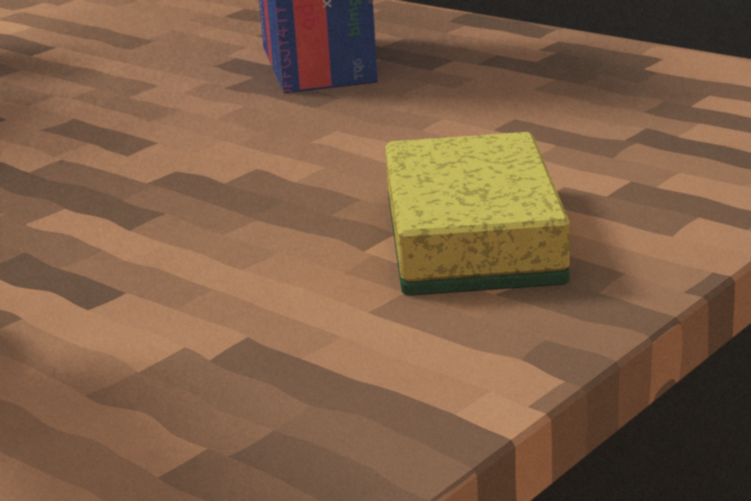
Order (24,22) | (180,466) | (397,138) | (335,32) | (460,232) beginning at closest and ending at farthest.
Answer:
(180,466) → (460,232) → (397,138) → (335,32) → (24,22)

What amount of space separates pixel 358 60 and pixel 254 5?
20.7 centimetres

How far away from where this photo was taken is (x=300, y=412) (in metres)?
0.516

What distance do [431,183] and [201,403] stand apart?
15.7cm

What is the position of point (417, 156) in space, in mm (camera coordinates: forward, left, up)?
(657, -19, 42)

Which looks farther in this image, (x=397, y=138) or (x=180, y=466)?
(x=397, y=138)

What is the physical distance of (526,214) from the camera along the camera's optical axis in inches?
23.26

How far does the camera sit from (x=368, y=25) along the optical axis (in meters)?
0.834

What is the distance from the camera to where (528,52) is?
886 millimetres

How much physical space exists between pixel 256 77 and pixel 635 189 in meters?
0.281

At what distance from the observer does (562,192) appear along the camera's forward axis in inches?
26.96

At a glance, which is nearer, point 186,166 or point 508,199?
point 508,199

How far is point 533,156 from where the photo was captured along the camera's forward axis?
65.0cm

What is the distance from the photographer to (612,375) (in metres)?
0.533

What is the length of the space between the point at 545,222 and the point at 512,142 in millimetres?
91

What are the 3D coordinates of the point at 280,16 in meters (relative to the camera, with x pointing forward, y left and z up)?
(0.822, 0.054, 0.132)

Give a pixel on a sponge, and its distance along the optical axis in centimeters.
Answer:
(475, 214), 59.4 centimeters

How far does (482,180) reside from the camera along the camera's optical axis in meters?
0.627
